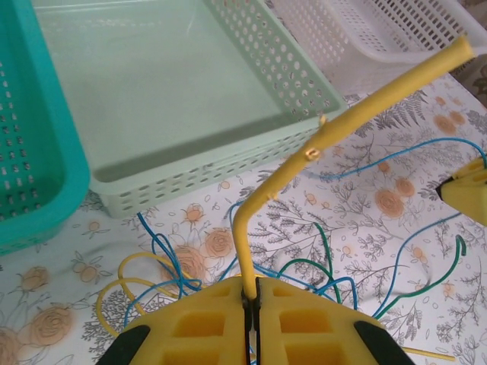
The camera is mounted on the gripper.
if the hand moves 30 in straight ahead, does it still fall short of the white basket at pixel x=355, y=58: no
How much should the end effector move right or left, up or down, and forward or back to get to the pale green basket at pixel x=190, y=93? left 2.8 in, up 0.5 in, forward 12.2 in
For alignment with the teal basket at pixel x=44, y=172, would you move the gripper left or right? left
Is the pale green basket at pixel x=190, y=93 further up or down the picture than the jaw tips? up
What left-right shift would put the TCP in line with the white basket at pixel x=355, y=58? right 5.0 in
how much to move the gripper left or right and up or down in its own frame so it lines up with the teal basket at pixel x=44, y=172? left 7.5 in, down 1.5 in
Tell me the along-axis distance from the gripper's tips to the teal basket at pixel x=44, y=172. around 7.1 in
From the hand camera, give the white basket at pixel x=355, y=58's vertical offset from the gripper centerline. up 2.0 in
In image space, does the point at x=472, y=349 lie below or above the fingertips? below
